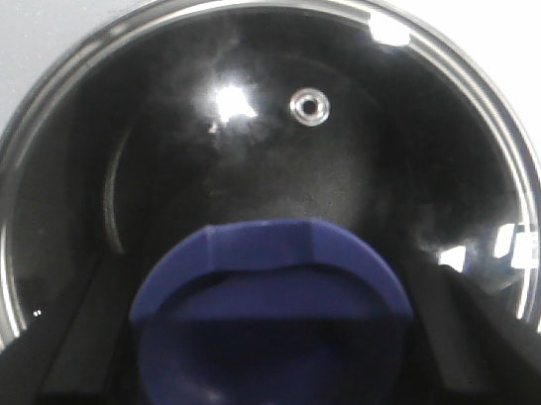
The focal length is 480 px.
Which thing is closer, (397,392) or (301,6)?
(397,392)

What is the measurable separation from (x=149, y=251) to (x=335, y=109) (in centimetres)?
11.0

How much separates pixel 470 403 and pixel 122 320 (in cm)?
5.8

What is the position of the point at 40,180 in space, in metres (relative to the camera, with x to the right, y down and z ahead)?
(-0.073, -0.007, 0.156)

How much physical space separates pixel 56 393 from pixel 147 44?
104 millimetres

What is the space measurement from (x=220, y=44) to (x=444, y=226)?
4.39 inches

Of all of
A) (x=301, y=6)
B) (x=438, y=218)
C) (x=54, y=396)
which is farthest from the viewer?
(x=438, y=218)

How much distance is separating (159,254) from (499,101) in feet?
0.525

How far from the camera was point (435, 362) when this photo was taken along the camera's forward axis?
0.082 m

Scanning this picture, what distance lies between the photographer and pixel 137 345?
0.307 ft

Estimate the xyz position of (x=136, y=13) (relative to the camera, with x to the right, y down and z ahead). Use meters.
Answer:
(-0.038, -0.054, 0.136)

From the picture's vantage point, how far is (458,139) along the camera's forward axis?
0.507 feet

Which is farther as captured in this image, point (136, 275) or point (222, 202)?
point (222, 202)

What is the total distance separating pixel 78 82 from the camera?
139mm

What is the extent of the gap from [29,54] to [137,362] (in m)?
0.182

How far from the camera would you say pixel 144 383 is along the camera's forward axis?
0.094 metres

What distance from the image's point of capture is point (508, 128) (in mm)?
141

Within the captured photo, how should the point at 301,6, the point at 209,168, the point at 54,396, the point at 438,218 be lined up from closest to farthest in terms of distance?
the point at 54,396, the point at 301,6, the point at 438,218, the point at 209,168

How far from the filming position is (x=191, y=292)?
3.71 inches

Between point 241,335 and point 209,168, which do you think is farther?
point 209,168

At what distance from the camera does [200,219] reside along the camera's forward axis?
0.231m

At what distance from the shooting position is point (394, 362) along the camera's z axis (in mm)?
95

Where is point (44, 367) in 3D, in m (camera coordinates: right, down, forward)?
(-0.034, 0.025, 0.074)
